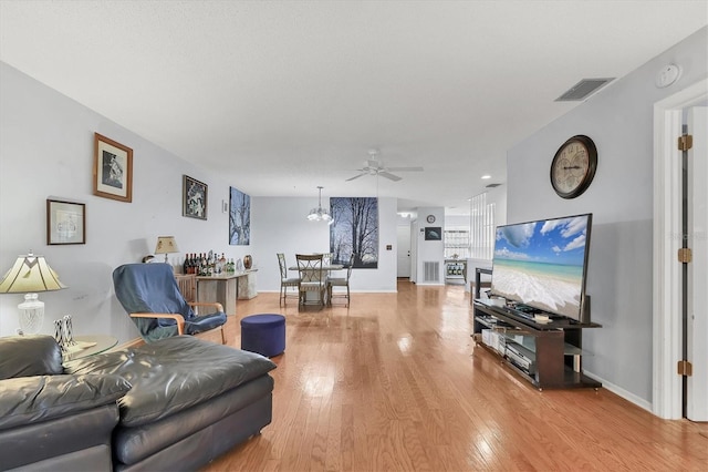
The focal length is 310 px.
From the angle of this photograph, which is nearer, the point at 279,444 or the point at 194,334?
the point at 279,444

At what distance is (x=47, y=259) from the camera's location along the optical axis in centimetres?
261

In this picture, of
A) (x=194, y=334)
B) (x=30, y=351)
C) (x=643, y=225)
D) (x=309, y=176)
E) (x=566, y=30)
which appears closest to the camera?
(x=30, y=351)

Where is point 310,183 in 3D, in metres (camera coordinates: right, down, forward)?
(-0.91, -1.09, 6.45)

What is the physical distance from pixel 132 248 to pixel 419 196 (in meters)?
6.10

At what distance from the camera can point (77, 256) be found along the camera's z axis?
115 inches

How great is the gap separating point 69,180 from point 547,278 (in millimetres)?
4465

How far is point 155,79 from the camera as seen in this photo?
244 cm

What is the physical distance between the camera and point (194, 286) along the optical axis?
4.59m

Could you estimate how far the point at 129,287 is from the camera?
316 centimetres

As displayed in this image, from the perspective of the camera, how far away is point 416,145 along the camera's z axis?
401 cm

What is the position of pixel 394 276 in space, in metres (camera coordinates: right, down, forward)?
(1.08, 1.08, 8.26)

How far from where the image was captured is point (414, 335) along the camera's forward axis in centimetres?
432

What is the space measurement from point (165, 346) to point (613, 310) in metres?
3.53

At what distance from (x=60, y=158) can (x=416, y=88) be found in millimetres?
3154

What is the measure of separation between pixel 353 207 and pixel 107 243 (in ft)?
18.6

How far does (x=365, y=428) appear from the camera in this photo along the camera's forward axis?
6.80 feet

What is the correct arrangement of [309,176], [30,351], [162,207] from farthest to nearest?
[309,176], [162,207], [30,351]

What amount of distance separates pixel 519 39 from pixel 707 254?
1.91 m

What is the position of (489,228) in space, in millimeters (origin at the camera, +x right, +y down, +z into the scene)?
(3180, -169, 7270)

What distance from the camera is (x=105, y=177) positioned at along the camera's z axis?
128 inches

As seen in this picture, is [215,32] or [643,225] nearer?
[215,32]
